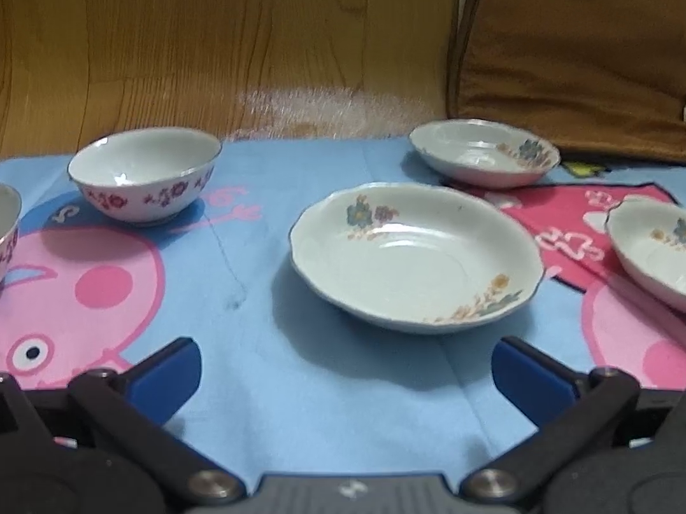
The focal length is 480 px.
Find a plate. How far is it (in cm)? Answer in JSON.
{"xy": [409, 257], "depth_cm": 24.3}
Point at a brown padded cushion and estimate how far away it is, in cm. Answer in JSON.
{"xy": [583, 42], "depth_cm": 44.1}
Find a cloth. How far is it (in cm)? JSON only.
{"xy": [303, 387], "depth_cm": 16.8}
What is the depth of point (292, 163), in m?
0.35
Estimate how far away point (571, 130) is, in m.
0.44
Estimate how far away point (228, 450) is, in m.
0.14
